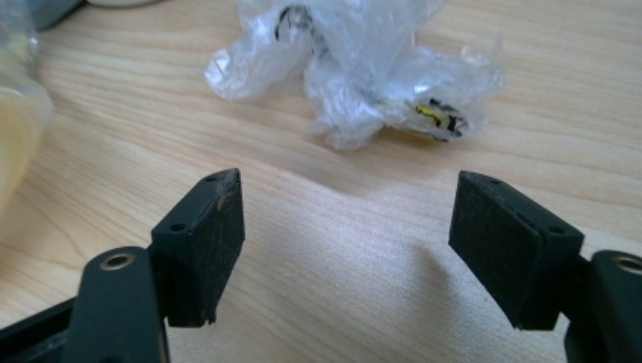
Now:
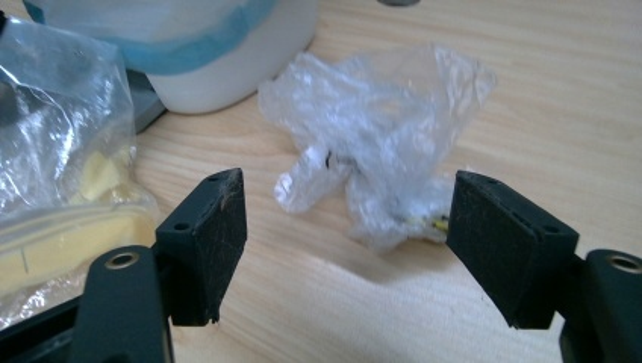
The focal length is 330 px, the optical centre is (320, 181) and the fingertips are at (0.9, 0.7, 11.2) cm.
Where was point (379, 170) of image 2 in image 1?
[345, 30]
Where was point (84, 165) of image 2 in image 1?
out of view
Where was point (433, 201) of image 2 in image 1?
[418, 81]
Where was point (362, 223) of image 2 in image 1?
[325, 111]
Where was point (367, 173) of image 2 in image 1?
[327, 32]
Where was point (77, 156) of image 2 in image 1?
out of view
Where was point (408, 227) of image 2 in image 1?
[384, 110]
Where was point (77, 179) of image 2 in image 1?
out of view
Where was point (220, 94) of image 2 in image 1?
out of view
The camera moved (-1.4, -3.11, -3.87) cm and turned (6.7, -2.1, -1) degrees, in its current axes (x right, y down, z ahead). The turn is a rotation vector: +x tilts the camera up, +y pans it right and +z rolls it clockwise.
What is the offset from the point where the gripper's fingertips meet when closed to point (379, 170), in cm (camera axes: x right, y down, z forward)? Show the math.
Match in image 1: (345, 30)
Lens distortion: small
Corrected for the turn = (345, 30) rotated by (-6.7, 2.1, 1) degrees = (358, 75)
Disparity in y = 75 - 170 = -95 px
Pixels from centre = 75 - 181 = -106 px
Depth = (focal length * move down - pixels from centre * move ahead) / disparity = (330 * (-3.11) - (-106) * (-3.87)) / (-95) = (-1026.3 - 410.22) / (-95) = -1436.52 / (-95) = 15.1 cm
Right of the camera = (x - centre x) * depth / focal length = (379 - 320) * 15.1 / 330 = 2.7 cm
Down from the camera = (y - centre y) * depth / focal length = (170 - 181) * 15.1 / 330 = -0.5 cm
Offset = (right, down, depth) - fingertips = (2.7, -0.5, 15.1) - (0.9, 0.7, 11.2) = (1.8, -1.2, 3.9) cm
Is that point where the fingertips would close? no
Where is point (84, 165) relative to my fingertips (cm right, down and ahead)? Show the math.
Match in image 1: out of view, so can't triangulate
Depth: about 19.0 cm
Right of the camera = (x - centre x) * depth / focal length = (84 - 320) * 19.0 / 330 = -13.6 cm
Down from the camera = (y - centre y) * depth / focal length = (165 - 181) * 19.0 / 330 = -0.9 cm
Offset = (right, down, depth) - fingertips = (-13.6, -0.9, 19.0) - (0.9, 0.7, 11.2) = (-14.5, -1.6, 7.8) cm
Is that point where the fingertips would close? no
